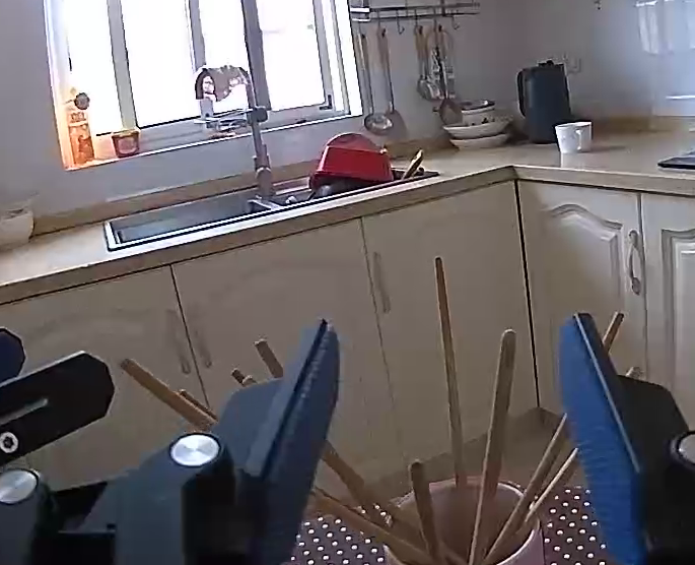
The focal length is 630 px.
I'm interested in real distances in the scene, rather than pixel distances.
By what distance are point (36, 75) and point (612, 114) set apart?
178.3 cm

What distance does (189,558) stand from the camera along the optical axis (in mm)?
71

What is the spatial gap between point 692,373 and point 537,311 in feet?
1.727

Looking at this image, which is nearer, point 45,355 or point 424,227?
point 45,355

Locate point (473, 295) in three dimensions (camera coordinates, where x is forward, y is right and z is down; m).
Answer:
(1.614, 0.325, 0.035)

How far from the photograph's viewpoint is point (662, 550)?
2.66 inches

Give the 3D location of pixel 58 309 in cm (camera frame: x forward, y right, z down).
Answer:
(117.7, -58.6, 7.2)

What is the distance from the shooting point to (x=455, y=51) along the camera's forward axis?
6.927ft

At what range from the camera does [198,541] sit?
7.6 centimetres

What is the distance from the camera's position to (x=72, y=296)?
3.889 feet

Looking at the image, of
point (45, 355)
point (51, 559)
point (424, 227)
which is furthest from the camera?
point (424, 227)

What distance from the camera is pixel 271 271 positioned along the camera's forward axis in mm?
1365

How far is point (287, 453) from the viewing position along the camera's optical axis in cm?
9.4

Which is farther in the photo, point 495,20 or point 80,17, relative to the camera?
point 495,20

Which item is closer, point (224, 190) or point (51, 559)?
point (51, 559)

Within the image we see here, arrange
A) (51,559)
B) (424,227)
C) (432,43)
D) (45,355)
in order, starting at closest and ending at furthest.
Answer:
(51,559), (45,355), (424,227), (432,43)

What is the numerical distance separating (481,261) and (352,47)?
853 millimetres

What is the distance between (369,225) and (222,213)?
14.34 inches

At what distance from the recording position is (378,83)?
6.641ft

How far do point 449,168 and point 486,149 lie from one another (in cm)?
32.1

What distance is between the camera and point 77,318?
1199mm

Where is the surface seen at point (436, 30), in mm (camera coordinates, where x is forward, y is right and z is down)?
(2060, 301, -876)

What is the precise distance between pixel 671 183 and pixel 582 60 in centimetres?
100.0
